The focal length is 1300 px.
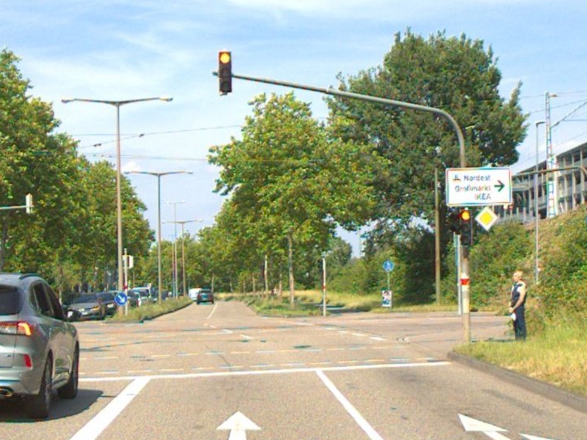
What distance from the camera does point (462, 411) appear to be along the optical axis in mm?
16432

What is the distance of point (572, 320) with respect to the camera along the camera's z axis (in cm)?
2936

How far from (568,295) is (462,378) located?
1187 cm

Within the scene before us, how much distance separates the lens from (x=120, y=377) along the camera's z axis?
2158cm

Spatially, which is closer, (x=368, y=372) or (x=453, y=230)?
(x=368, y=372)

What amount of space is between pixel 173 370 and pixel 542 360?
21.7 ft

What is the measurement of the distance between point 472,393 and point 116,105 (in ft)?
150

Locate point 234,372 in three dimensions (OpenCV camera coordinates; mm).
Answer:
(-1055, 2590, 22928)

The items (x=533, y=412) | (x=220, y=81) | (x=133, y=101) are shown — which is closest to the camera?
(x=533, y=412)

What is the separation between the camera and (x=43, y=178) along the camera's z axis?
6746 cm

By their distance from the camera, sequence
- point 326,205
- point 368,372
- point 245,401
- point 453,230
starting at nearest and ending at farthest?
point 245,401 → point 368,372 → point 453,230 → point 326,205

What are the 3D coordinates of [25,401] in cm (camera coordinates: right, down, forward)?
(-311, 200, 1488)

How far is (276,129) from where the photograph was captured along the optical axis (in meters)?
79.8

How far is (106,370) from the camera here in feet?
77.9

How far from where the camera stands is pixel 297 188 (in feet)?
248

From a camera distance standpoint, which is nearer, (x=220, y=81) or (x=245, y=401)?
(x=245, y=401)

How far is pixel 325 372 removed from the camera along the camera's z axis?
23.2 meters

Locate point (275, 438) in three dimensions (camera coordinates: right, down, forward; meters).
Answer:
(-0.18, 2.13, 13.17)

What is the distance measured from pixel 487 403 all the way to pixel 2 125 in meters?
50.7

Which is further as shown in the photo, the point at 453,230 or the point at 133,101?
the point at 453,230

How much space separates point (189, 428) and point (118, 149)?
161 ft

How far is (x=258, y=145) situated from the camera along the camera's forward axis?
78.5 m

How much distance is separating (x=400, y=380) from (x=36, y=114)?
4889 centimetres
